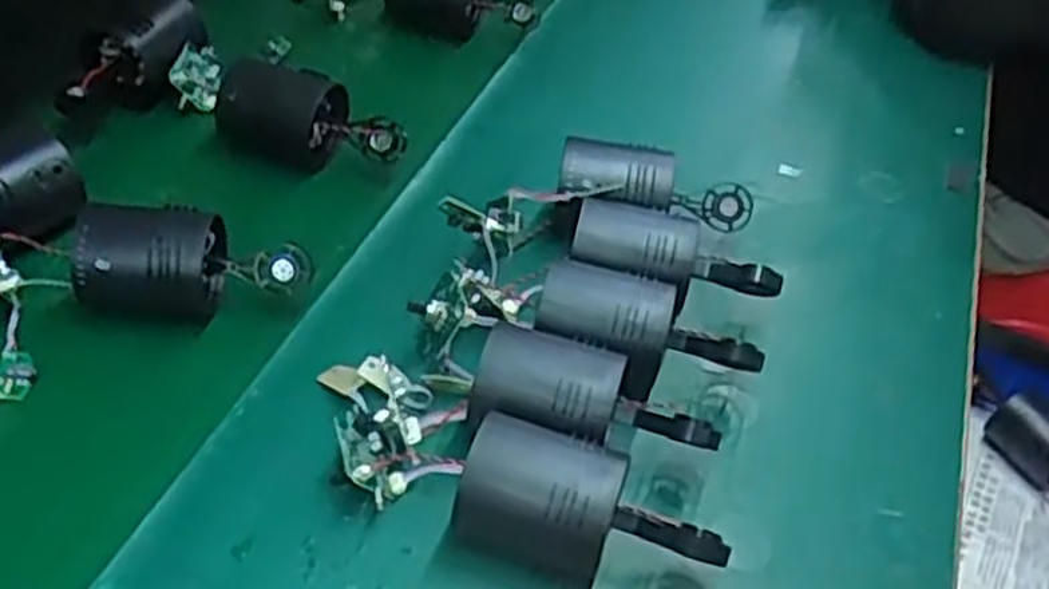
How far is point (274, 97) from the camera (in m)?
0.622
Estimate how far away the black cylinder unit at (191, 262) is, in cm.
53.4
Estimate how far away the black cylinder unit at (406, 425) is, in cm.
45.1
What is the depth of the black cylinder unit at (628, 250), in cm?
56.1
